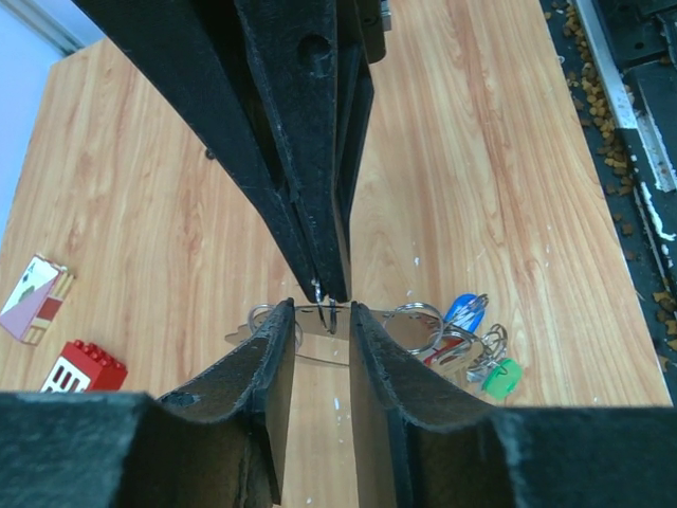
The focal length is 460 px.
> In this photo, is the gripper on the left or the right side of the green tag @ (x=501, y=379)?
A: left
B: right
A
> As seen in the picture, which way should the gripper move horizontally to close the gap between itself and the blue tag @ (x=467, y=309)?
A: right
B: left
A
